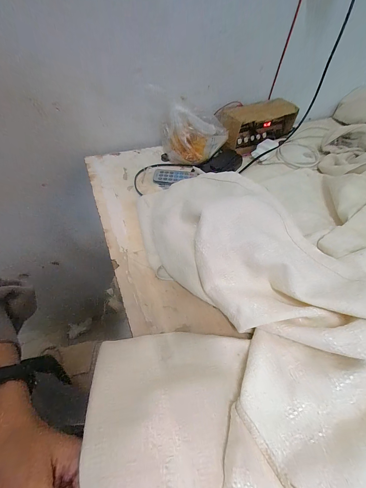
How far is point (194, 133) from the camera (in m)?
0.40
